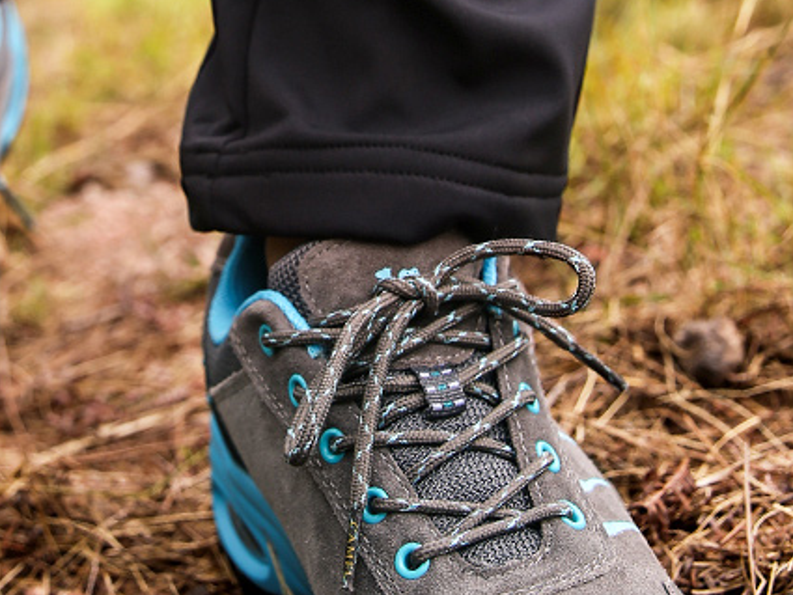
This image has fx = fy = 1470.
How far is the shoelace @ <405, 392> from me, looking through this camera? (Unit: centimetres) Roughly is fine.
43 cm.

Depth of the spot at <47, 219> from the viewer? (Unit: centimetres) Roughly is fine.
84 cm.

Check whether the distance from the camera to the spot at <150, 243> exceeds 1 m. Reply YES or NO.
NO.

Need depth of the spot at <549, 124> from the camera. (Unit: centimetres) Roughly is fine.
44 cm.

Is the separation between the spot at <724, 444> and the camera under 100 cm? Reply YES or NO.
YES.

